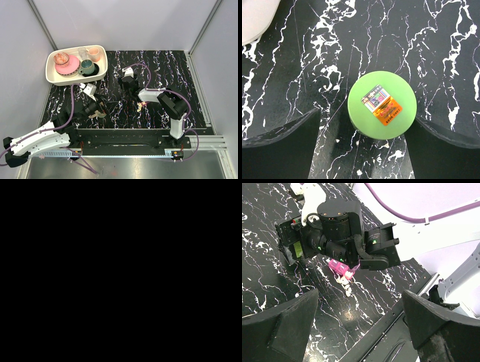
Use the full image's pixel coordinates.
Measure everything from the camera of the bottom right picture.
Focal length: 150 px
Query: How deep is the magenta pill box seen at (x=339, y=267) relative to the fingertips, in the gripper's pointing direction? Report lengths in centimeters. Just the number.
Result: 23.8
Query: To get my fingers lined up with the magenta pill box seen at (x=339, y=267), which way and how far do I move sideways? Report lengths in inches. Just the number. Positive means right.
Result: -2.8
